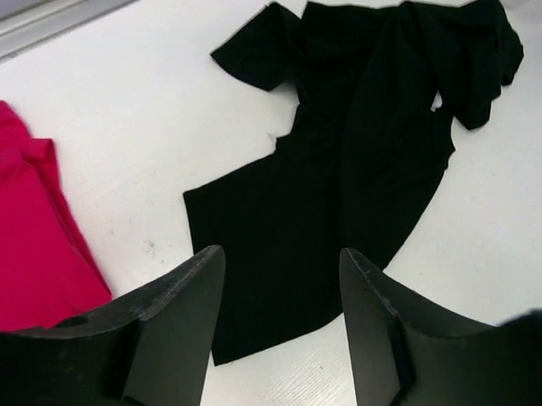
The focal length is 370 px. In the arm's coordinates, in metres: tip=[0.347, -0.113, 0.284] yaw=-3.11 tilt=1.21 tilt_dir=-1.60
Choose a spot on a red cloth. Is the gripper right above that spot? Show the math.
Red cloth: pixel (52, 282)
Spot straight below the gripper: (250, 305)
Gap right in the picture ≈ -0.191 m
Gap up in the picture ≈ 0.014 m
Picture right, in the arm's axes = (cos(yaw), sin(yaw)) = (cos(-3.11), sin(-3.11)) = (-1.000, -0.032)
Picture up, in the arm's axes = (-sin(yaw), cos(yaw)) = (0.032, -1.000)
Move = gap right × picture right + gap up × picture up = -0.191 × (-1.000, -0.032) + 0.014 × (0.032, -1.000) = (0.191, -0.008) m
Goal = tip + move = (0.347, -0.113) + (0.191, -0.008) = (0.538, -0.121) m
Distance to move = √(0.191² + (-0.008)²) = 0.191 m
Lined up (within 0.02 m)? 0.191 ≥ 0.02, so no
